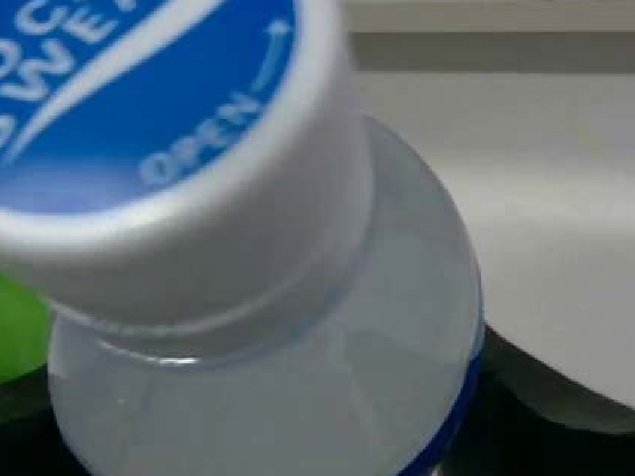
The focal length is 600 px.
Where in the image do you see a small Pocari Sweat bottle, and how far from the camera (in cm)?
[278,395], 7.8 cm

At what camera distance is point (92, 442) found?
0.226ft

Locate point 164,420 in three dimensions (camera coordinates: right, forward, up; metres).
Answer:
(-0.020, 0.079, -0.024)

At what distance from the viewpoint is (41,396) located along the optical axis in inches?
3.16

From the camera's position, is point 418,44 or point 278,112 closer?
point 278,112

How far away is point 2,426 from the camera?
2.47 inches

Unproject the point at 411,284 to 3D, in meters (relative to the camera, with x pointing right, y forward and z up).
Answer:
(0.013, 0.085, -0.007)

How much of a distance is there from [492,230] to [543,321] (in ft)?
0.137

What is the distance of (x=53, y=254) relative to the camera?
50 millimetres

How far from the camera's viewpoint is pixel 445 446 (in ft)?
0.290

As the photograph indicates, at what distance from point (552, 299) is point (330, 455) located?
0.562 feet

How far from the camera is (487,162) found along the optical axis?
0.833ft

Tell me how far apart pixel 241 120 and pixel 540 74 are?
248mm

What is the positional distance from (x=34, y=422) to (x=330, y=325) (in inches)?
1.40

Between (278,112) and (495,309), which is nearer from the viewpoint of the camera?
(278,112)

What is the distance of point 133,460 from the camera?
7.8 cm

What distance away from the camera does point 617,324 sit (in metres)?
0.218

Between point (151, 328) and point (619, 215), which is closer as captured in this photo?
point (151, 328)
